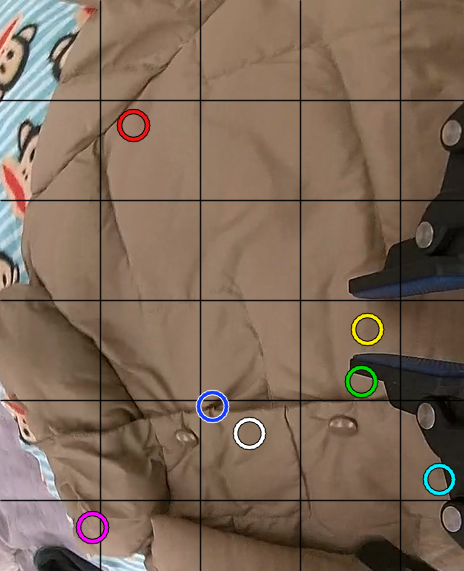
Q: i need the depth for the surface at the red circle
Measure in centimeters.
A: about 15.4 centimetres
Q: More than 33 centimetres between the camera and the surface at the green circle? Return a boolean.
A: false
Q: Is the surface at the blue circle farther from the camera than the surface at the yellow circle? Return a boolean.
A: true
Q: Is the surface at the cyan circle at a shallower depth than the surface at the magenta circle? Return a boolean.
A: true
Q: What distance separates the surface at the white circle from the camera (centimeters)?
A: about 17.4 centimetres
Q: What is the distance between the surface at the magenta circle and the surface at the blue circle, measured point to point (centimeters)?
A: about 14.9 centimetres
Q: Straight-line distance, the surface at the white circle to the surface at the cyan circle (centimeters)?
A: about 10.7 centimetres
